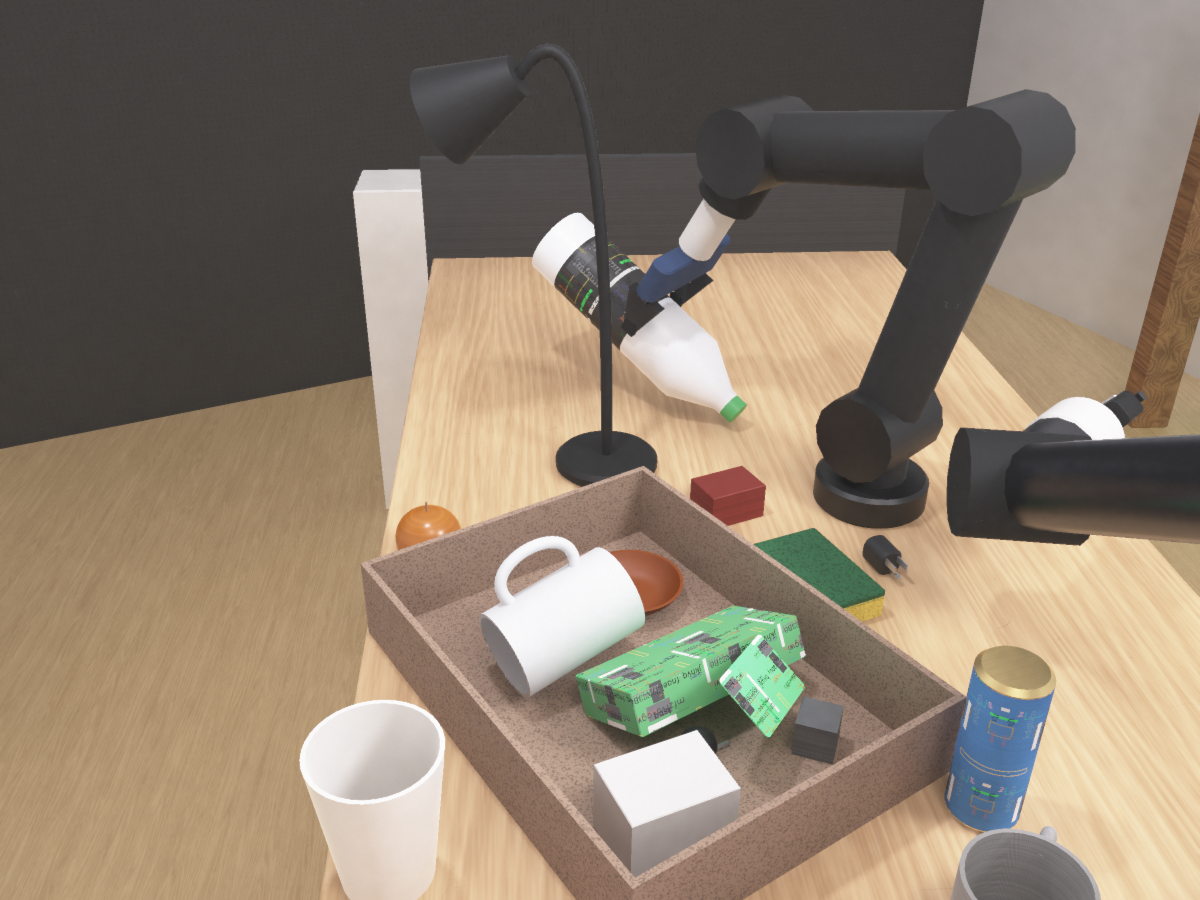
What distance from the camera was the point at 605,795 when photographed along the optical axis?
749 millimetres

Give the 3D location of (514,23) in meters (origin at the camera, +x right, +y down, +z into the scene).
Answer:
(-0.257, -1.283, 3.314)

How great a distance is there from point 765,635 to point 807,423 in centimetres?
50.5

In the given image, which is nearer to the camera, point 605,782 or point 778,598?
point 605,782

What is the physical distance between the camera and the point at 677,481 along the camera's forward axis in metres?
1.211

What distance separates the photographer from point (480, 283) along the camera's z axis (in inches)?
68.10

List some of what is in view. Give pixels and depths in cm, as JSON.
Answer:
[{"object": "box", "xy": [730, 495], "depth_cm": 111.5}]

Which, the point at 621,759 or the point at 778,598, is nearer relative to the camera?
the point at 621,759

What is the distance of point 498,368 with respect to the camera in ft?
4.788

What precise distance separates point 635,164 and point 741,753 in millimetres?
1156

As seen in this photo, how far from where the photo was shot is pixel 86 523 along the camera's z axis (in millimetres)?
2843

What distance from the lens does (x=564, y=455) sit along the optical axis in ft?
4.012

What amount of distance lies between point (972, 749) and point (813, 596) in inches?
7.52

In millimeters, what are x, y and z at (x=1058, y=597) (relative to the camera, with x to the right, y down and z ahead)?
(430, 138, 1033)

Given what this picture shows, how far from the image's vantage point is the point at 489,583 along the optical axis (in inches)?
40.59

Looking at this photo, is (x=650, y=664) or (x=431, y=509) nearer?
(x=650, y=664)

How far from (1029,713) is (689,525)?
0.384 metres

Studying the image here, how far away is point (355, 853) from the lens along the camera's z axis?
693 millimetres
